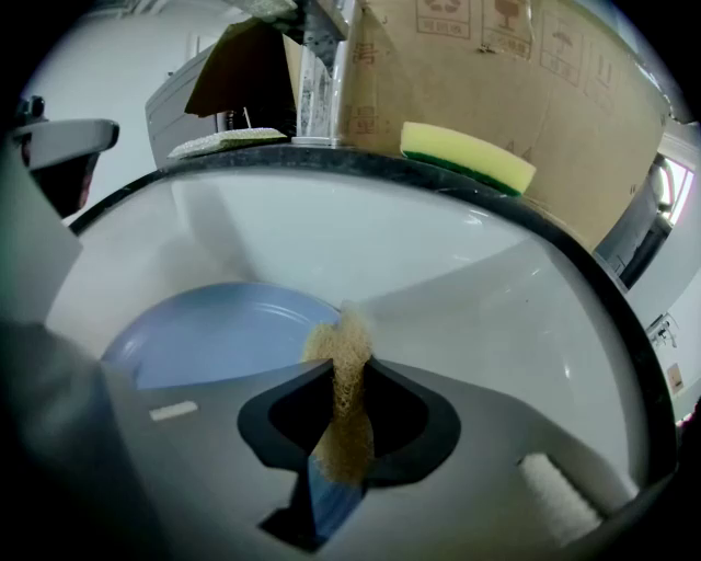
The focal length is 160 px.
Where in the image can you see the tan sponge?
(347, 334)

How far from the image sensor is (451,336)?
127mm

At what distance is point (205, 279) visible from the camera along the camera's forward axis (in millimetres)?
173

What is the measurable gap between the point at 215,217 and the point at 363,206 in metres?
0.169

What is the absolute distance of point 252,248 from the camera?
0.159 metres

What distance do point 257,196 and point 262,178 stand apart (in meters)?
0.019

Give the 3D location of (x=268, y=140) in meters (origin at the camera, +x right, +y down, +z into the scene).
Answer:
(-0.089, -0.144, 0.134)

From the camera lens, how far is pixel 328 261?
0.470 ft

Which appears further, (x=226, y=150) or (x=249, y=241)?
(x=249, y=241)

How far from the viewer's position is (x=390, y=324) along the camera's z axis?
15.8 centimetres

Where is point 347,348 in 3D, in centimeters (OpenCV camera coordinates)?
(-0.3, 4.6, 9.9)

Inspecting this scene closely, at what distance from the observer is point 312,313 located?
16.3cm

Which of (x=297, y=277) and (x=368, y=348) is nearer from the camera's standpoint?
(x=368, y=348)

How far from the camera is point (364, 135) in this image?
0.157m

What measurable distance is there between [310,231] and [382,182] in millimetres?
69

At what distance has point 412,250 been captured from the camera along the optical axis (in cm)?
11.6

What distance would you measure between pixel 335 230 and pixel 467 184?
0.094 meters

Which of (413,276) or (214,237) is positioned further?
(214,237)
